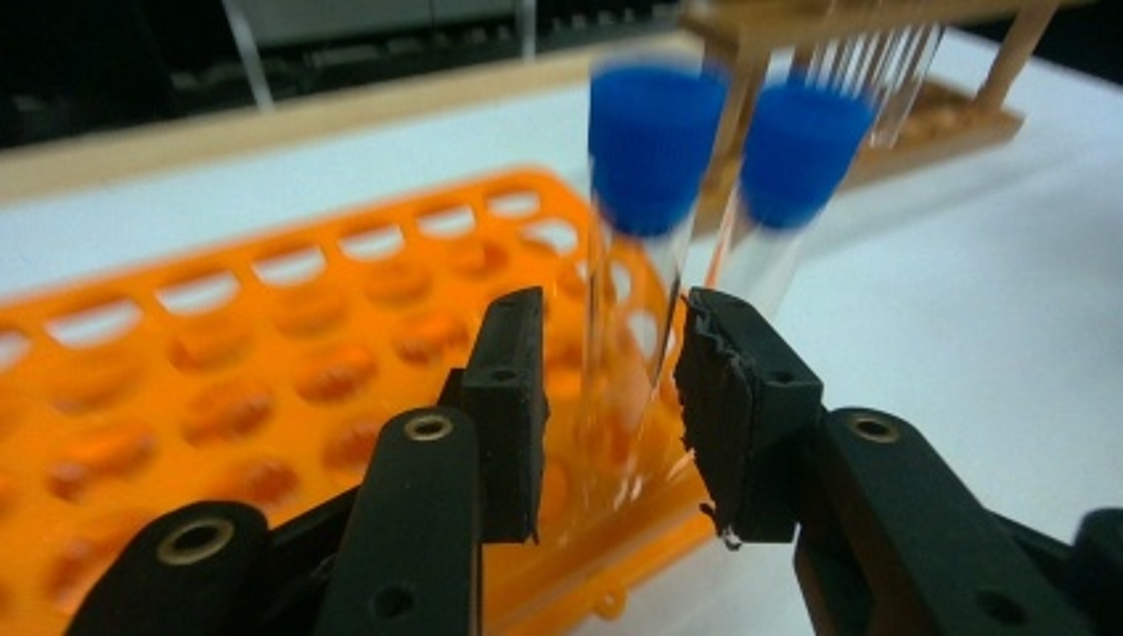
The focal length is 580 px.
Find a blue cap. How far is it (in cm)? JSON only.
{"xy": [658, 99], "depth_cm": 6.0}
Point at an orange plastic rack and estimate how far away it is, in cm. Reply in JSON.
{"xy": [207, 374], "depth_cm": 12.7}
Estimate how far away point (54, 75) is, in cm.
139.0
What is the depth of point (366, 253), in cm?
16.3
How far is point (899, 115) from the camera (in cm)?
29.1
